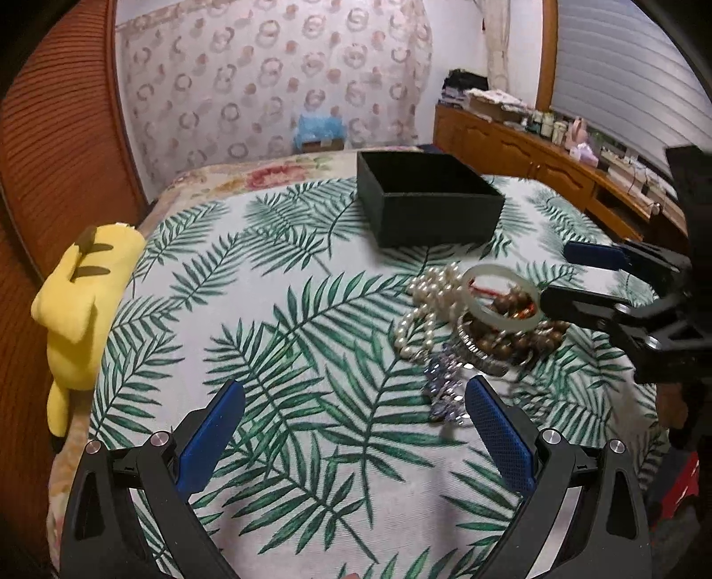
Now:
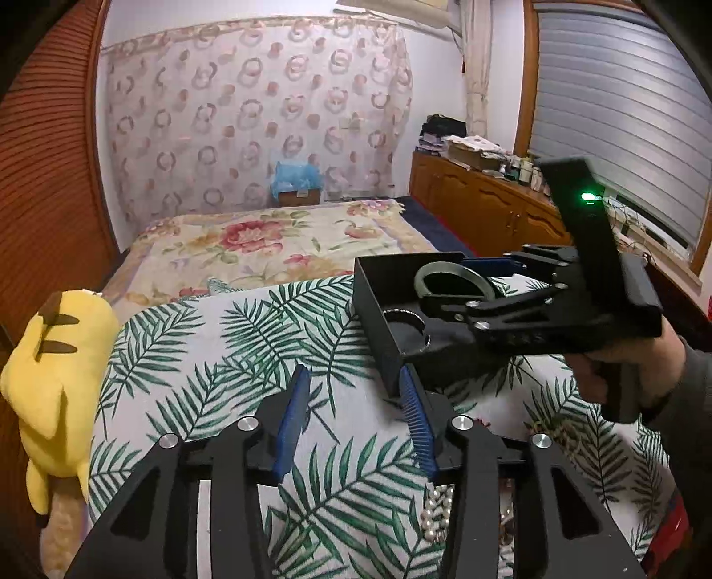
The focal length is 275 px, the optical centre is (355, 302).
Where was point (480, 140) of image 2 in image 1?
[502, 95]
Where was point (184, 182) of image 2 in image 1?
[208, 139]
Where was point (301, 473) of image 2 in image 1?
[295, 296]
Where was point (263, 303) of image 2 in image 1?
[281, 195]
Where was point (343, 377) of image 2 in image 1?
[341, 235]
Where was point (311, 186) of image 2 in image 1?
[335, 136]
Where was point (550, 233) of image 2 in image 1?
[569, 184]
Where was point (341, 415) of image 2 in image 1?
[336, 258]
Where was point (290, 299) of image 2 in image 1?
[304, 191]
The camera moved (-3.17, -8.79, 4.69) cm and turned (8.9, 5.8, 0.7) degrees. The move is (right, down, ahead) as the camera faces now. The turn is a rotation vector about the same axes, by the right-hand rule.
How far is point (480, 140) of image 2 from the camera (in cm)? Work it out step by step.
Same point in image 1: (502, 95)
Lens distortion: too large to triangulate
Estimated depth ≈ 155.2 cm
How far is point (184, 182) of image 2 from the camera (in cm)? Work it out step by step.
Same point in image 1: (208, 139)
Lens distortion: too large to triangulate
Estimated depth ≈ 155.4 cm
